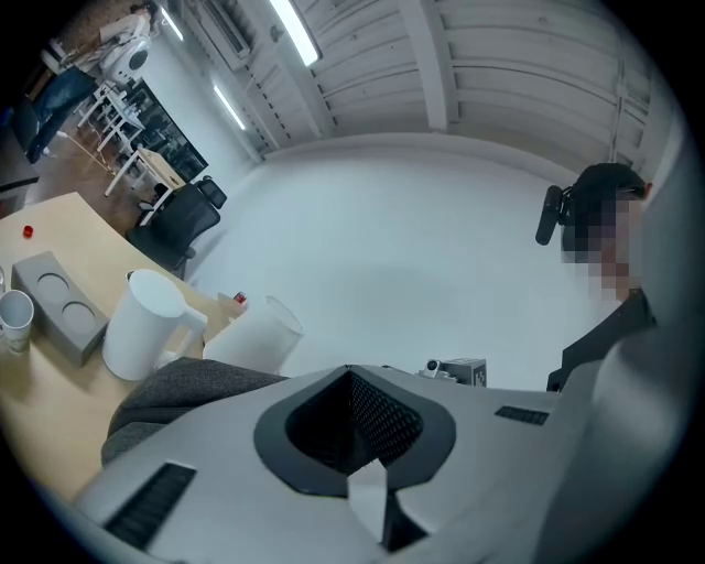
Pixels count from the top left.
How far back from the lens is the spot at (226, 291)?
Approximately 39.5 in.

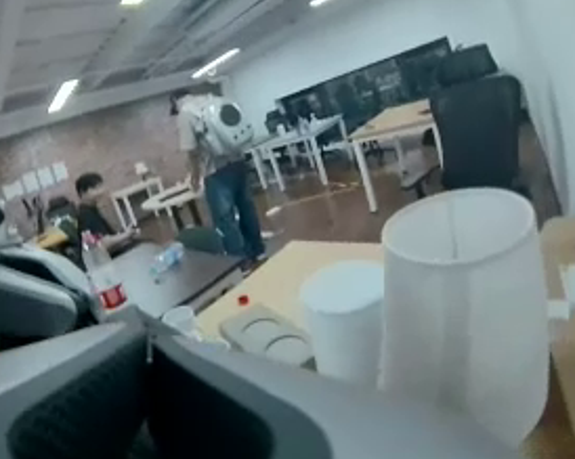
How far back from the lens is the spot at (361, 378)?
Approximately 18.9 in.

